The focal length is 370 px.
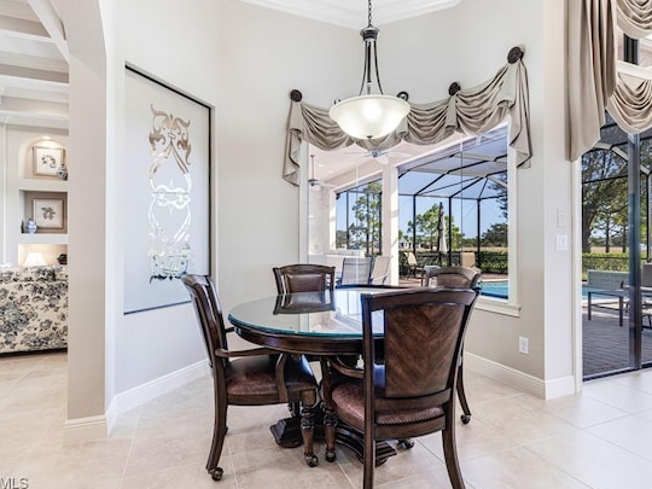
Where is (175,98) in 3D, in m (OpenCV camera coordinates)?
(-1.28, -1.24, 3.19)

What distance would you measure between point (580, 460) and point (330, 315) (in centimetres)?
154

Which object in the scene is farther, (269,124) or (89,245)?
(269,124)

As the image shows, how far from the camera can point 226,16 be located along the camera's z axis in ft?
11.6

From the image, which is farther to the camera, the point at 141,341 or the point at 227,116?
the point at 227,116

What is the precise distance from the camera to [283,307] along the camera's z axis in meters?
2.40

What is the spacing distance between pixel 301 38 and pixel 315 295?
2639 millimetres

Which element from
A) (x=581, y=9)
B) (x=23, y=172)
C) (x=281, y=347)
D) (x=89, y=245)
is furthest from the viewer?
(x=23, y=172)

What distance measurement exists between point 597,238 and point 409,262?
284 cm

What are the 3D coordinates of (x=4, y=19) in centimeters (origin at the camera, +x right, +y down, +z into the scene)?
(-332, -232, 389)

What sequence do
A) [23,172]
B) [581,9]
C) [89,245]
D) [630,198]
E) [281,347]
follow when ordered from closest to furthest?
[281,347], [89,245], [581,9], [630,198], [23,172]

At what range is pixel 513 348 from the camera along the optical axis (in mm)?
3093

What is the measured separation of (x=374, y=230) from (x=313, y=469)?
412 centimetres

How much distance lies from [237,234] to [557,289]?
278 centimetres

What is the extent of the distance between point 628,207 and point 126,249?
437 cm

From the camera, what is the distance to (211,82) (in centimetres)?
346

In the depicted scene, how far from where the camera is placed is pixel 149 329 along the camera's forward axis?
2954 millimetres

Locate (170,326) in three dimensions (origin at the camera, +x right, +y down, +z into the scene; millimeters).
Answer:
(-1295, 685, 3161)

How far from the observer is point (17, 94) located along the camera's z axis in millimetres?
6000

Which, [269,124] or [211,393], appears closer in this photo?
[211,393]

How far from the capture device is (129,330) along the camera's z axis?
278cm

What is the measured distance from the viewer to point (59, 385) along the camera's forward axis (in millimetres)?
3215

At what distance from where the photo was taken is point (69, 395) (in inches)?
90.5
